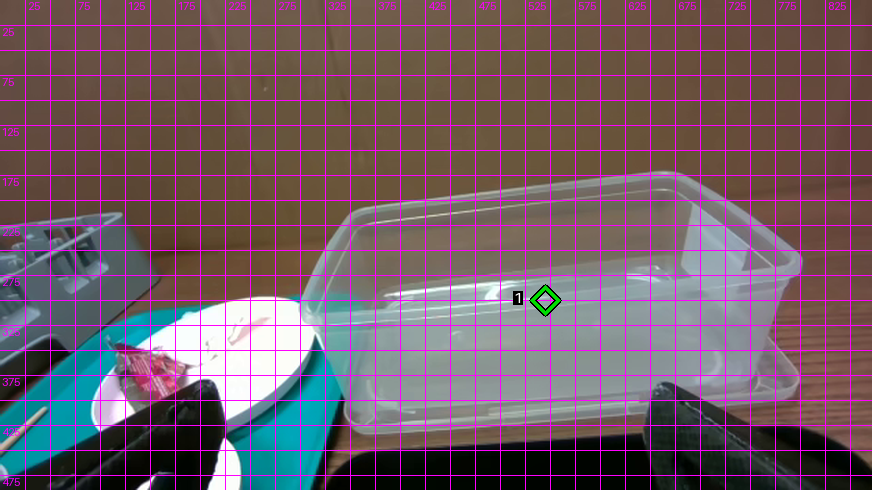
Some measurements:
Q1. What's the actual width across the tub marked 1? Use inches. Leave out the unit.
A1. 11.2

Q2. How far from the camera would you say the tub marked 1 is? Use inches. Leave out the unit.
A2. 10.3

